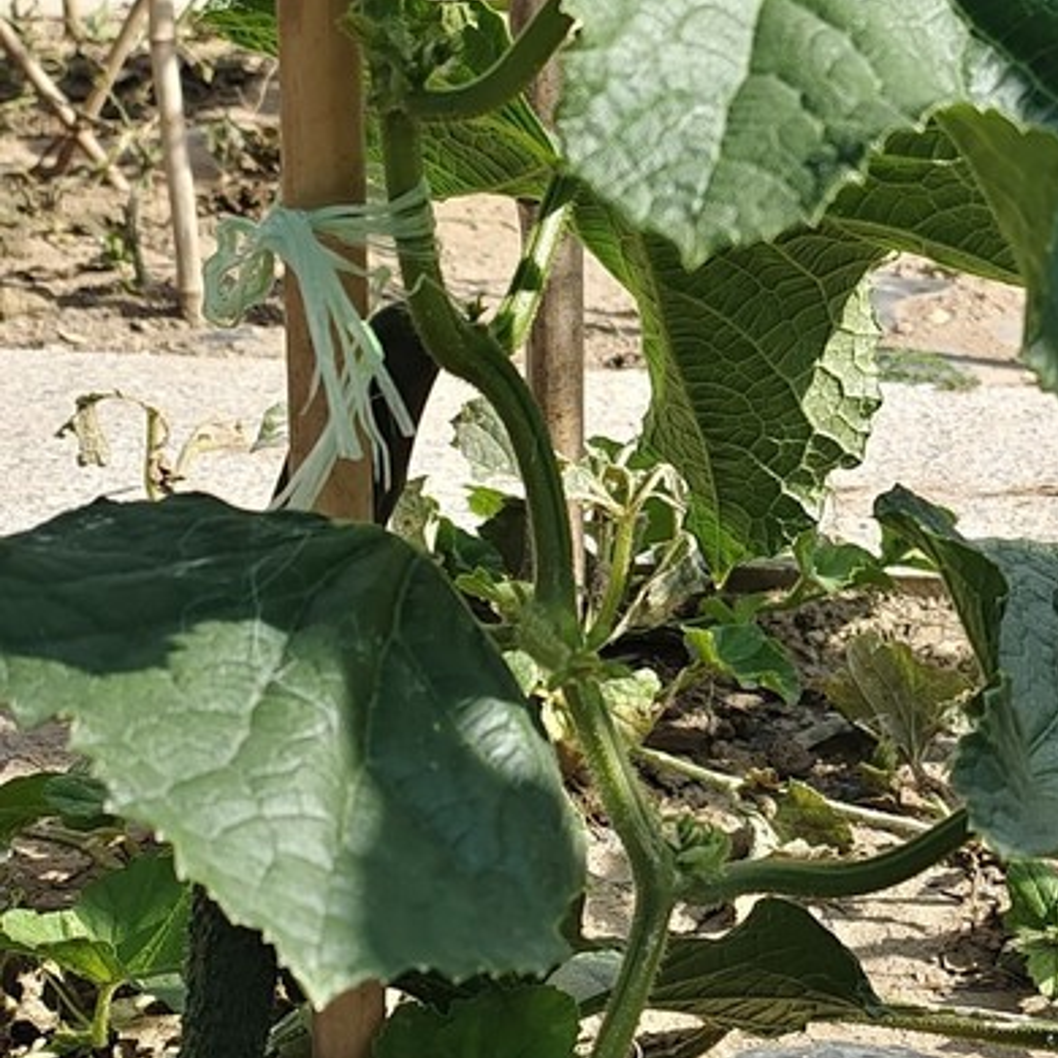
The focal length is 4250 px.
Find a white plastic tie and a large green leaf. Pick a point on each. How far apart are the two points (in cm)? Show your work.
White plastic tie: pixel (324, 318), depth ≈ 95.8 cm
Large green leaf: pixel (836, 71), depth ≈ 85.0 cm
Gap in the image plane ≈ 12.7 cm
Depth gap = 95.8 - 85.0 = 10.8 cm
Straight-line distance = sqrt(gap in the image plane^2 + depth gap^2) = sqrt(12.7^2 + 10.8^2) = 16.7 cm
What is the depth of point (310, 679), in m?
0.91
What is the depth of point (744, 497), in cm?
109.6
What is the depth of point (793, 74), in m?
0.85
